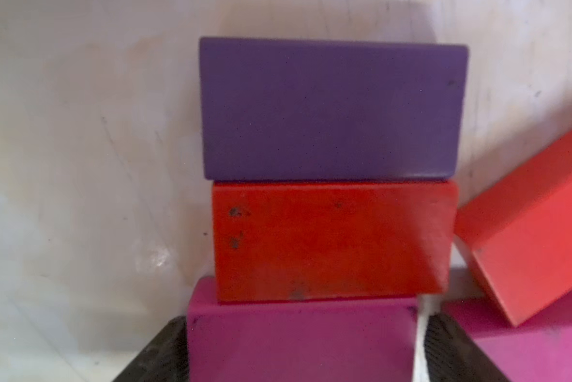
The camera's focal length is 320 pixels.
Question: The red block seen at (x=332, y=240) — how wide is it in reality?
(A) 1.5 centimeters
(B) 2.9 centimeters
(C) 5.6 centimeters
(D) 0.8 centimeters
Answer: B

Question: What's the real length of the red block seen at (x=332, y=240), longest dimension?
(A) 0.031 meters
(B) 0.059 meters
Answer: B

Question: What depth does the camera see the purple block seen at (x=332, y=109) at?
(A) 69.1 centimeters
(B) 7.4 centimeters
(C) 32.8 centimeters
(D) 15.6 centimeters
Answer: B

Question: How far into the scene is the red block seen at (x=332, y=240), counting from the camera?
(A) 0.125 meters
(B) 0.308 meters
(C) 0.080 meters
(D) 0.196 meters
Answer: C

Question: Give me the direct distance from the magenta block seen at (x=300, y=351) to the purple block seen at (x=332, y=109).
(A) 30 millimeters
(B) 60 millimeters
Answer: B

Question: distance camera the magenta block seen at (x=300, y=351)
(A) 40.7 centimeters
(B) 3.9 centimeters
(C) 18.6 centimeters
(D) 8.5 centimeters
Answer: D

